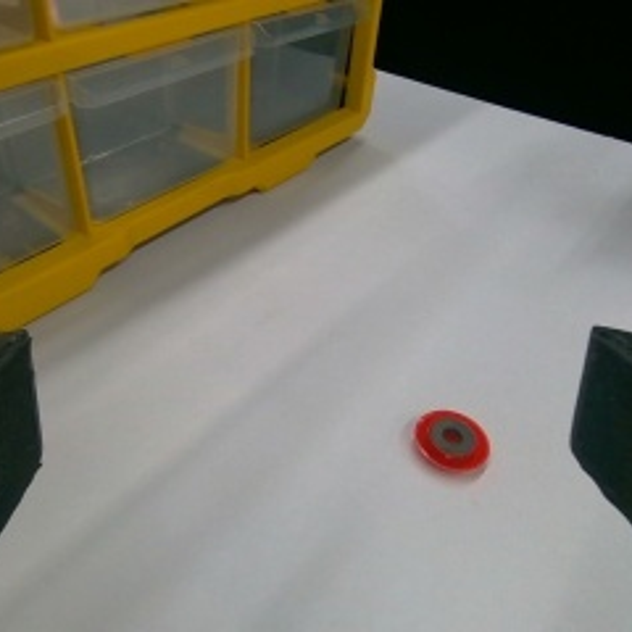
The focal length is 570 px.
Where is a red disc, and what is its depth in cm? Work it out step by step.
Pixel: (451, 441)
Edge pixels: (417, 441), (488, 441)
Apparent size = 488 − 417 = 71 px
Actual size ≈ 2.8 cm
Depth = focal length × actual size ÷ apparent size = 570 × 2.8 ÷ 71 = 22.5 cm
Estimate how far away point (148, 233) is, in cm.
32.2
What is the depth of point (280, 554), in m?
0.196
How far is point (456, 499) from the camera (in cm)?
21.4
